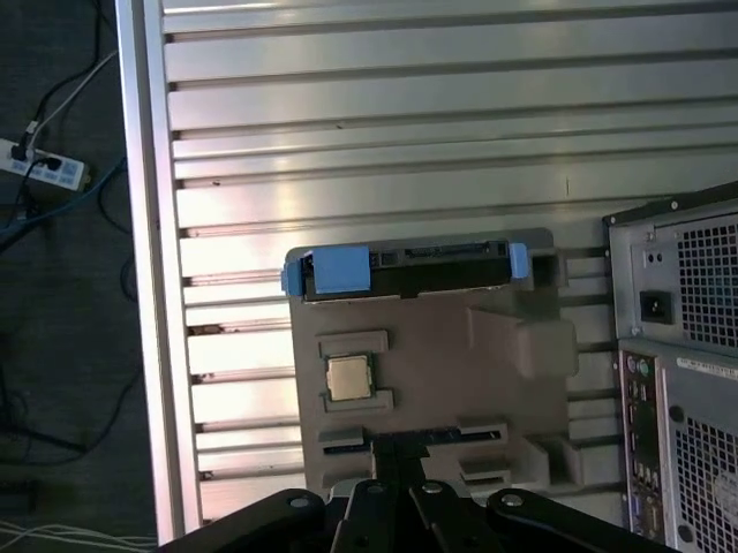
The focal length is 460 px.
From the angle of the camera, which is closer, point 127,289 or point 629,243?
point 629,243

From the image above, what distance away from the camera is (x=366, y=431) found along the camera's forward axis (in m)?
0.366

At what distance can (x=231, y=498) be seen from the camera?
1.220ft

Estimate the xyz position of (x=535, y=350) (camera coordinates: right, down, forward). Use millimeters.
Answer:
(85, 34, 231)

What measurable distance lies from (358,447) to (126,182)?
1117mm

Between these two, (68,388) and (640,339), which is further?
(68,388)

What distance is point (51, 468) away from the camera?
1.189 m

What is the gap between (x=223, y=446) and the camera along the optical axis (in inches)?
14.68

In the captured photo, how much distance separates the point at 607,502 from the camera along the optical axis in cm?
37.9

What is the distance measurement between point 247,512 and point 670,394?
315 millimetres

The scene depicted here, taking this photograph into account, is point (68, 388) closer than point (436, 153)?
No

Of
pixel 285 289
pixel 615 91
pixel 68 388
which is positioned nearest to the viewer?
pixel 285 289

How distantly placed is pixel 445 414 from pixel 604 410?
0.447 feet

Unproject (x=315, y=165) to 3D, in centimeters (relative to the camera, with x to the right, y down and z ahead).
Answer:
(-4.2, -9.6, 37.3)

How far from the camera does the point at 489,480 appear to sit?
1.156 feet

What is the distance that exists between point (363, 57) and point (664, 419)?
35.7 cm

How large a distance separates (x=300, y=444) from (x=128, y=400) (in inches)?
40.05

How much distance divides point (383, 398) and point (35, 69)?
4.528 feet

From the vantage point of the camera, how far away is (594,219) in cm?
37.9

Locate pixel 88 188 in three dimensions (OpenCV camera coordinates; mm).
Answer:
(-734, -250, 1190)

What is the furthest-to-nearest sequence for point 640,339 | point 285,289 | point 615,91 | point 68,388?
point 68,388 > point 615,91 > point 640,339 > point 285,289

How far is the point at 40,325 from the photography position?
1182mm

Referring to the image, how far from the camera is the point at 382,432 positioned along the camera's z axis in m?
0.367
